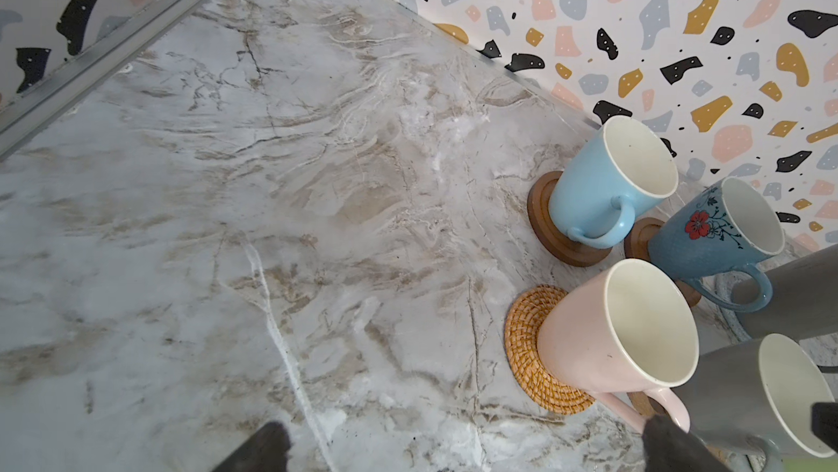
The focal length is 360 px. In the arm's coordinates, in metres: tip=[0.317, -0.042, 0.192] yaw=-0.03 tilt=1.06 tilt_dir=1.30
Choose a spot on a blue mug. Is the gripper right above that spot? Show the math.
Blue mug: at (722, 234)
Spot straight below the gripper: (356, 454)
Gap right in the picture ≈ 0.295 m
Gap up in the picture ≈ 0.167 m
Picture right, in the arm's axes = (cos(yaw), sin(yaw)) = (cos(-0.03), sin(-0.03)) = (1.000, -0.030)
Picture up, in the arm's axes = (-sin(yaw), cos(yaw)) = (0.030, 1.000)
Move = gap right × picture right + gap up × picture up = 0.295 × (1.000, -0.030) + 0.167 × (0.030, 1.000) = (0.300, 0.158) m
New position = tip + move = (0.317, -0.042) + (0.300, 0.158) = (0.617, 0.116) m
Distance to move = √(0.300² + 0.158²) = 0.339 m
Lined up (within 0.02 m)? 0.339 ≥ 0.02, so no
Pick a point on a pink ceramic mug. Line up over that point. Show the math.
Pink ceramic mug: at (589, 332)
Spot straight below the gripper: (356, 454)
Gap right in the picture ≈ 0.129 m
Gap up in the picture ≈ 0.065 m
Picture right, in the arm's axes = (cos(yaw), sin(yaw)) = (cos(-0.03), sin(-0.03)) = (1.000, -0.030)
Picture up, in the arm's axes = (-sin(yaw), cos(yaw)) = (0.030, 1.000)
Move = gap right × picture right + gap up × picture up = 0.129 × (1.000, -0.030) + 0.065 × (0.030, 1.000) = (0.131, 0.061) m
New position = tip + move = (0.317, -0.042) + (0.131, 0.061) = (0.448, 0.019) m
Distance to move = √(0.131² + 0.061²) = 0.145 m
Lined up to begin with (within 0.02 m)? 0.145 ≥ 0.02, so no
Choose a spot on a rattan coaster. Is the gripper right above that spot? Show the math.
Rattan coaster: at (553, 395)
Spot straight below the gripper: (356, 454)
Gap right in the picture ≈ 0.156 m
Gap up in the picture ≈ 0.041 m
Picture right, in the arm's axes = (cos(yaw), sin(yaw)) = (cos(-0.03), sin(-0.03)) = (1.000, -0.030)
Picture up, in the arm's axes = (-sin(yaw), cos(yaw)) = (0.030, 1.000)
Move = gap right × picture right + gap up × picture up = 0.156 × (1.000, -0.030) + 0.041 × (0.030, 1.000) = (0.157, 0.036) m
New position = tip + move = (0.317, -0.042) + (0.157, 0.036) = (0.474, -0.006) m
Distance to move = √(0.157² + 0.036²) = 0.161 m
Lined up (within 0.02 m)? 0.161 ≥ 0.02, so no
